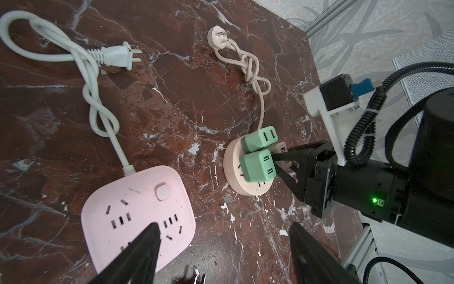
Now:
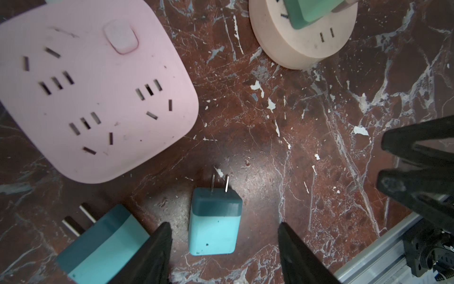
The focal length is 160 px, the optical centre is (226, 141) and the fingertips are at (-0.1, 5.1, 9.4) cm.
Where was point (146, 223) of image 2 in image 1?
out of view
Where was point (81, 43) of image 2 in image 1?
[141, 196]
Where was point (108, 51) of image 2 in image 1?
[153, 199]
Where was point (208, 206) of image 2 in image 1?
out of view
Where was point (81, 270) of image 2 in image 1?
out of view
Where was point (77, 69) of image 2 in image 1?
[134, 211]
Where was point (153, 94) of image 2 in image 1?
[172, 223]
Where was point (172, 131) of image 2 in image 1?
[179, 247]
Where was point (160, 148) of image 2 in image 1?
[170, 260]
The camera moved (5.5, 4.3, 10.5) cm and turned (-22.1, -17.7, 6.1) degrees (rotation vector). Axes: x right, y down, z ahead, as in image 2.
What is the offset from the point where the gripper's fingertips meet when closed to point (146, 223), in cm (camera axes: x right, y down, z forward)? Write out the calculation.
Match in image 1: out of view, so can't triangulate
Estimated depth ≈ 13.9 cm
Right of the camera ≈ -6.9 cm
Down from the camera ≈ 6.7 cm
From the fingertips = (right, down, depth) - fingertips = (-6.9, 6.7, 13.9) - (-0.1, 5.1, 9.4) = (-6.8, 1.6, 4.5) cm
Would the fingertips close on that exact spot? no
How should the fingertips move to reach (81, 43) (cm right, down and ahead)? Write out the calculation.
Match in image 1: (141, 196)
Lens distortion: small
Without the rotation = (141, 196) rotated by (22.1, 17.7, -6.1) degrees = (202, 135)
Parallax in x = 202 - 81 = 121 px
Pixels from centre = 202 - 226 = -24 px
Depth = (focal length · move right - pixels from centre · move ahead) / parallax = (160 · 5.5 - (-24) · 10.5) / 121 = (880 - (-252)) / 121 = 1132 / 121 = 9.4 cm
Right of the camera ≈ -8.6 cm
Down from the camera ≈ -5.4 cm
From the fingertips = (right, down, depth) - fingertips = (-8.6, -5.4, 9.4) - (-0.1, 5.1, 9.4) = (-8.5, -10.5, 0.0) cm
Would the fingertips close on that exact spot? no
